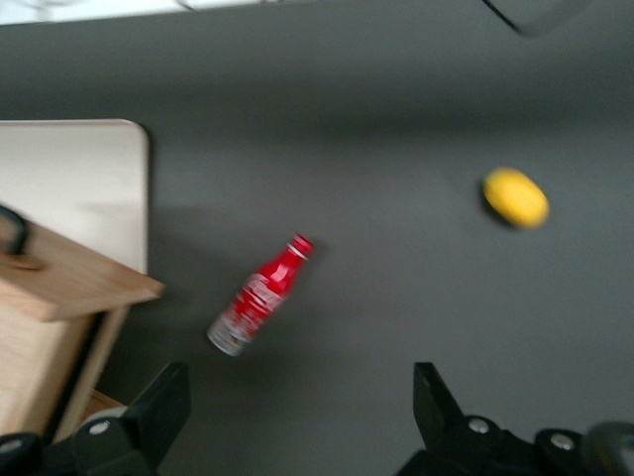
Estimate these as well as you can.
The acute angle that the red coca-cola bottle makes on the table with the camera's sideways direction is 50 deg.
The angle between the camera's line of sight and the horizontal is 84 deg.
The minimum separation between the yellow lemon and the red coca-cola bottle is 24.0 centimetres.
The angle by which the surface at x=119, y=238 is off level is 0 deg.
